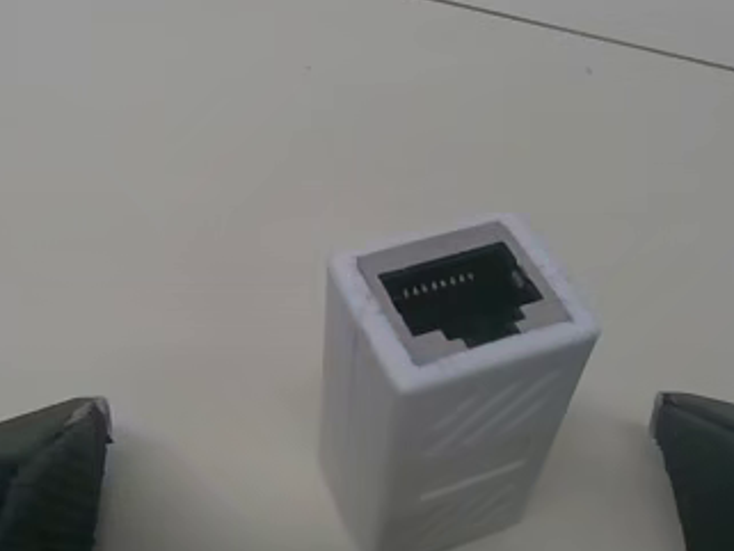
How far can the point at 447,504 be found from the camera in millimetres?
91

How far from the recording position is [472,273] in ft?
0.292

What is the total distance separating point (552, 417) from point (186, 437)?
0.042m

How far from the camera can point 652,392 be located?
0.351 feet

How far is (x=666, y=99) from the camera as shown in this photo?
0.498 feet

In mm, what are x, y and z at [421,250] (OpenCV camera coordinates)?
(5, -2, 89)

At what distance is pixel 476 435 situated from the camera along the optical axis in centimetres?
8.6

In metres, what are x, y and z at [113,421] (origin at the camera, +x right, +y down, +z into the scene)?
(-0.030, 0.017, 0.103)

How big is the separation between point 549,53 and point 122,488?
0.103m

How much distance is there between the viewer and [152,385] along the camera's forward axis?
104mm

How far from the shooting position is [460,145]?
13.9cm

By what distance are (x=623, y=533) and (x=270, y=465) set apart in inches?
1.60

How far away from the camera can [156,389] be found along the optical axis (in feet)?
0.340

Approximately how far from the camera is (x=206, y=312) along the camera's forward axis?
0.358 feet

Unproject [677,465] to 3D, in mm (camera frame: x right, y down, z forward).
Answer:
(34, 21, 99)
